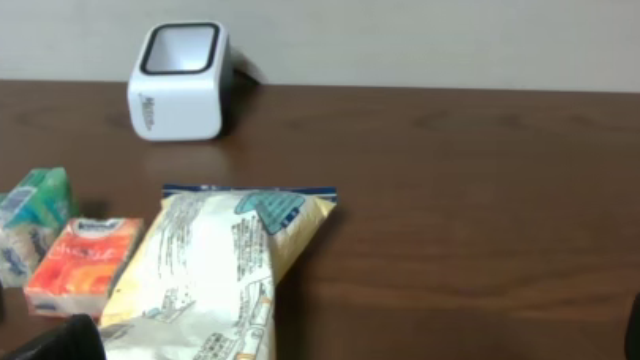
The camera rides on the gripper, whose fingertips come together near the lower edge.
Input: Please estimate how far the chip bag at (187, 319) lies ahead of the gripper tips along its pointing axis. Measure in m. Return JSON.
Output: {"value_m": 0.133}
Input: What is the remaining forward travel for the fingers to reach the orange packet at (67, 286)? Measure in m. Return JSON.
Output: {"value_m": 0.172}
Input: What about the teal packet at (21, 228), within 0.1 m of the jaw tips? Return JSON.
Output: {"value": false}
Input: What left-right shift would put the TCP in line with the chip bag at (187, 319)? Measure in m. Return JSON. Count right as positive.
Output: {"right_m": -0.085}
